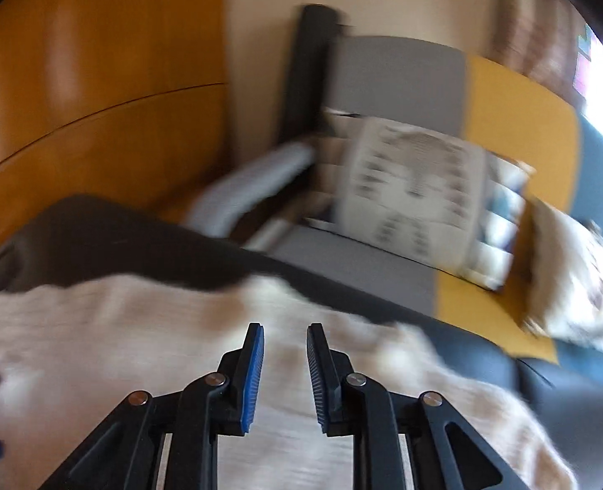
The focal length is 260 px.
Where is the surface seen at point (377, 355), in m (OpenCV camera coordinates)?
(0.049, 0.069, 0.146)

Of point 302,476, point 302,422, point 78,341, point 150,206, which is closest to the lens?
point 302,476

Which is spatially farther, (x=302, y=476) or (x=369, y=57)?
(x=369, y=57)

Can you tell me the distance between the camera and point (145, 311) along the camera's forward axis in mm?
165

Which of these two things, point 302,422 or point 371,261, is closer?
point 302,422

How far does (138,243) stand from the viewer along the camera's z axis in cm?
27.0

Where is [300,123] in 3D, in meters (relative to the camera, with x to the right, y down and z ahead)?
(0.003, -0.363, 0.705)

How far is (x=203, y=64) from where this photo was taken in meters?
0.740

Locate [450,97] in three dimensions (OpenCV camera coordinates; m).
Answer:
(0.365, -0.361, 0.466)

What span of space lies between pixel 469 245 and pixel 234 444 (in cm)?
53.3

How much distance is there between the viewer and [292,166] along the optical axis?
0.527 meters

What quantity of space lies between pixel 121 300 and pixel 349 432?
0.662 feet

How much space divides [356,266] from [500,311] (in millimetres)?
363

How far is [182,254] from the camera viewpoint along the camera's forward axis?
0.247 meters

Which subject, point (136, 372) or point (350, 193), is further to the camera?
point (350, 193)

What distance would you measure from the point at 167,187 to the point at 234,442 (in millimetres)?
902

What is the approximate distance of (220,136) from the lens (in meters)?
0.988

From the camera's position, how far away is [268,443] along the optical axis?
0.346ft

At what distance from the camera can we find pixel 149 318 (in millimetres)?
160

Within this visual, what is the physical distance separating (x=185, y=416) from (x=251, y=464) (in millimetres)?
81

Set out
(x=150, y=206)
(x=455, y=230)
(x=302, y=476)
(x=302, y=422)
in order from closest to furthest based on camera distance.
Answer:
(x=302, y=476) < (x=302, y=422) < (x=455, y=230) < (x=150, y=206)

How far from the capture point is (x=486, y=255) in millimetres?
446

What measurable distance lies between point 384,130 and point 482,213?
0.271 meters
